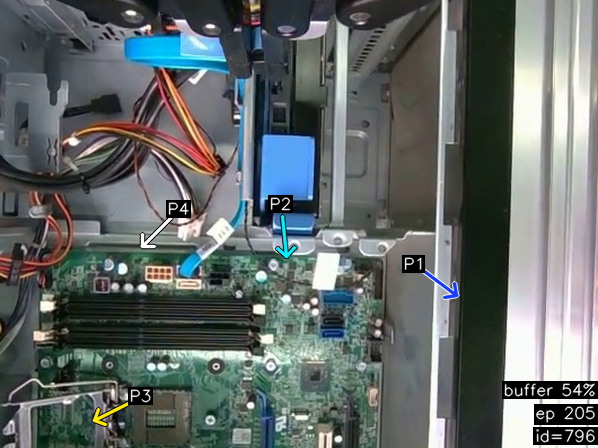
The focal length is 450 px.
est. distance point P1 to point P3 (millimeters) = 272
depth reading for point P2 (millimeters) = 322
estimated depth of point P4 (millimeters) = 321
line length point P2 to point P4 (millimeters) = 104
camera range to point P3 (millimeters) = 310
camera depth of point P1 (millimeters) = 174
